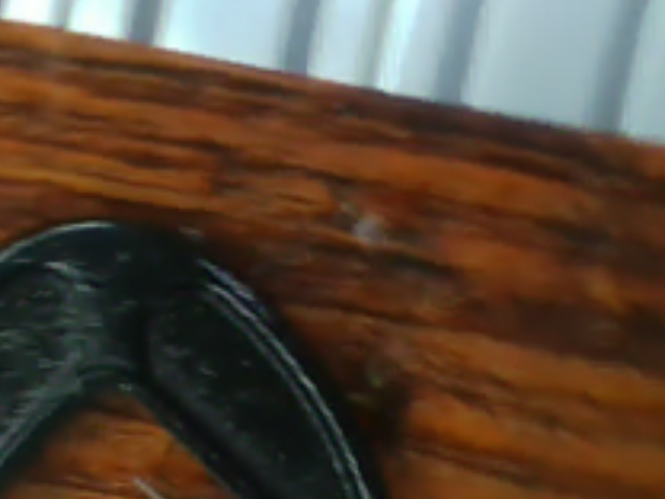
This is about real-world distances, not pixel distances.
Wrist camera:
straight-line distance point (49, 196) to point (330, 43) = 82 millimetres
straight-line distance point (468, 369) to point (657, 36) = 95 millimetres
straight-line distance point (346, 241) to point (458, 388) = 48 millimetres
